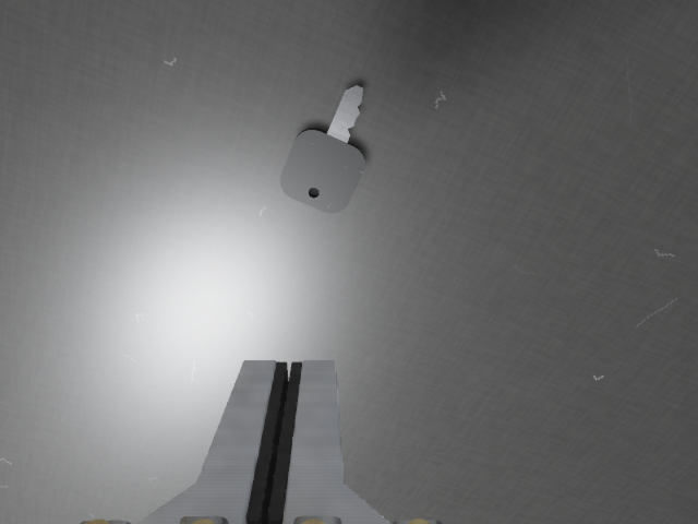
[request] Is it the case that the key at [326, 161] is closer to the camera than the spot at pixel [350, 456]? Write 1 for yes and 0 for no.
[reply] 1
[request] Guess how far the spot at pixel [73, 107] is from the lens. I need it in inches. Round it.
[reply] Around 7 inches
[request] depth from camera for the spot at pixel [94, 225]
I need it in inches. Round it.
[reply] Around 7 inches
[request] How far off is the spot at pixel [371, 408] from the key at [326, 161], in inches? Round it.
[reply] Around 5 inches
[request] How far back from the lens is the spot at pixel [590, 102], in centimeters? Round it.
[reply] Around 17 centimeters
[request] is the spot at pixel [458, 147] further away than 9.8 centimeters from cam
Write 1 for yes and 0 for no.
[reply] 1
